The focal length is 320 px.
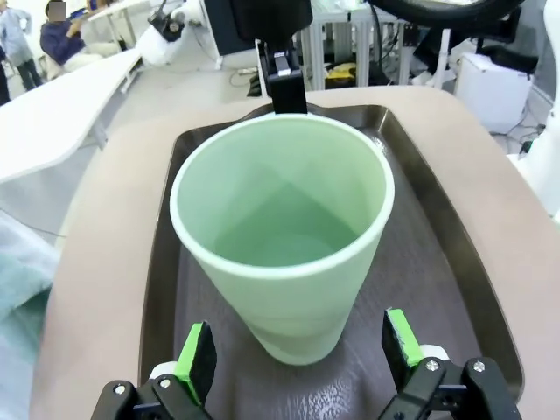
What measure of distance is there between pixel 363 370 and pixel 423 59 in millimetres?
2666

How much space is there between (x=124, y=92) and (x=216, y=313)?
324.5 cm

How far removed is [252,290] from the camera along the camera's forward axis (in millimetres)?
105

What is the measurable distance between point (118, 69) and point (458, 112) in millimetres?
860

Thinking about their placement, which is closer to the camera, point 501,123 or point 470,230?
point 470,230

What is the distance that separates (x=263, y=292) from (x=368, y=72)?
2.04 m

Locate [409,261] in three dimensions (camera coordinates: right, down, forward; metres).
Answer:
(0.118, 0.043, 0.272)

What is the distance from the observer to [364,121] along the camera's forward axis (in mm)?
412

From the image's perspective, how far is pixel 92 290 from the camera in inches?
11.12

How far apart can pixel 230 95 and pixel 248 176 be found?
245.2 cm

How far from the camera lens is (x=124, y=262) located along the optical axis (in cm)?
30.4

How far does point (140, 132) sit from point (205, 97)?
2.18 meters

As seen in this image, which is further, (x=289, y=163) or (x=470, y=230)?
(x=470, y=230)

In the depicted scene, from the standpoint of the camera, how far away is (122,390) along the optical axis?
0.269 ft

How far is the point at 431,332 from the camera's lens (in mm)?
226

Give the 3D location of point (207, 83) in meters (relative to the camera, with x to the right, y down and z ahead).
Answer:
(-0.642, -1.166, 2.618)

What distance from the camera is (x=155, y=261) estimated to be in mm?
272

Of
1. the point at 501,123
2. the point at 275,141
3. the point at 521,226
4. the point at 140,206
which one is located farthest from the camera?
the point at 501,123

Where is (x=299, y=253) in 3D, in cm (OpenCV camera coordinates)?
(1.3, 2.6, 21.4)

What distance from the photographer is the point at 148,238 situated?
1.058 ft

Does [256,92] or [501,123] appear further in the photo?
[256,92]

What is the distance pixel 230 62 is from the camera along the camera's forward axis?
2888mm

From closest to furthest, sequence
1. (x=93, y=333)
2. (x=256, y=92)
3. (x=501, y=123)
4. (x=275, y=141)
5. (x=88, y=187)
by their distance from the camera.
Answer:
(x=275, y=141) < (x=93, y=333) < (x=88, y=187) < (x=501, y=123) < (x=256, y=92)
